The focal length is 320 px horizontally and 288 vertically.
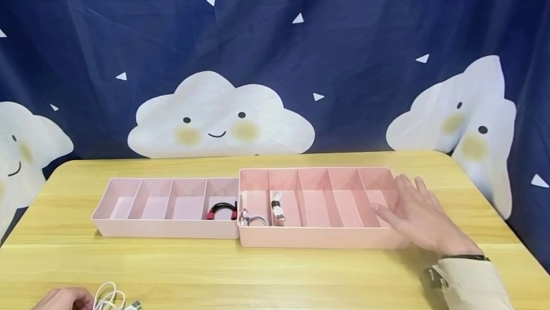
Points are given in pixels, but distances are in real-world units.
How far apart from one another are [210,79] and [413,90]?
44.2cm

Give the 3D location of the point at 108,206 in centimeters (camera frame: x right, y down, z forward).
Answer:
(-36.7, 12.8, 67.5)

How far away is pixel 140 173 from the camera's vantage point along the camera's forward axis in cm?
72.9

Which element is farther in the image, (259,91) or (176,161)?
(176,161)

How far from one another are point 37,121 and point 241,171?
21.54 inches

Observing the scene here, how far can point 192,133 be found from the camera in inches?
29.82

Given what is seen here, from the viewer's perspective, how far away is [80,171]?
29.68 inches

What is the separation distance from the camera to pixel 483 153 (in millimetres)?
739

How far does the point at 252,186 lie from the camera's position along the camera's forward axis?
720 millimetres

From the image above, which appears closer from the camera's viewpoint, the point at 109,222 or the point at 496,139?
the point at 109,222

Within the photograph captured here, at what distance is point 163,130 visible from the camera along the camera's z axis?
2.427ft

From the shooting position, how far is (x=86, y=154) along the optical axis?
79.9 centimetres

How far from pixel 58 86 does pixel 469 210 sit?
0.92 metres

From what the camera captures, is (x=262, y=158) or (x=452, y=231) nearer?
(x=452, y=231)

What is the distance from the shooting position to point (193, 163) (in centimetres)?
79.4

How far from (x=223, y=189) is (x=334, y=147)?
0.31 meters

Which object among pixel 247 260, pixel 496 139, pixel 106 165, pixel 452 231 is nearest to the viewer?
pixel 452 231

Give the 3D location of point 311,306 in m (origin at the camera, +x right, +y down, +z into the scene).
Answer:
(0.053, 0.264, 0.553)

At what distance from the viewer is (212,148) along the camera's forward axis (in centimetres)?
79.9

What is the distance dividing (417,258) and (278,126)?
39.2cm

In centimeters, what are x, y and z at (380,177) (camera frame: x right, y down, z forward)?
(21.4, 4.8, 71.5)

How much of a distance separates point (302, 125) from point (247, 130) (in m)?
0.13

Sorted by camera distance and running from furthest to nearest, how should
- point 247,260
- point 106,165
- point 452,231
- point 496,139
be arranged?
point 106,165 → point 496,139 → point 247,260 → point 452,231
